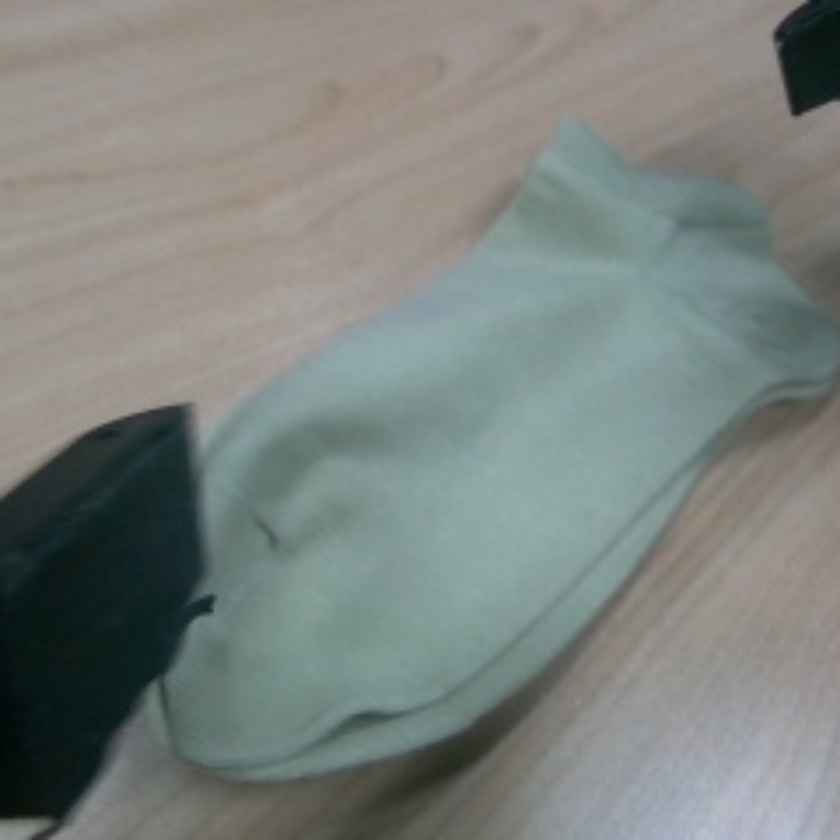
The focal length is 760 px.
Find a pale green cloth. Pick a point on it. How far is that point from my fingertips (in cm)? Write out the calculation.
Where the fingertips would meet: at (534, 471), depth ≈ 11.4 cm
Pale green cloth: at (446, 481), depth ≈ 15.9 cm
Ahead = object depth − fingertip depth = 15.9 − 11.4 = 4.5 cm
Right of the fingertips ≈ -1.4 cm
Down from the fingertips ≈ 0.5 cm
Total distance = √(ahead² + right² + down²) = √(4.5² + (-1.4)² + 0.5²) = 4.7 cm
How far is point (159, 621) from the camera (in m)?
0.082
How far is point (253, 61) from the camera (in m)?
0.229
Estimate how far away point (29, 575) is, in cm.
6.2
